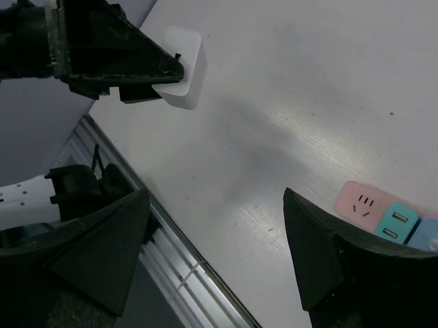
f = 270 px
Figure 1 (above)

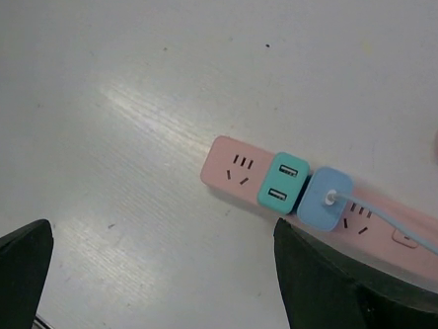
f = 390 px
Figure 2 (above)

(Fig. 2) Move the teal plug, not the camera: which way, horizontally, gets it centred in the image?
left
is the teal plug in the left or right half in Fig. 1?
right
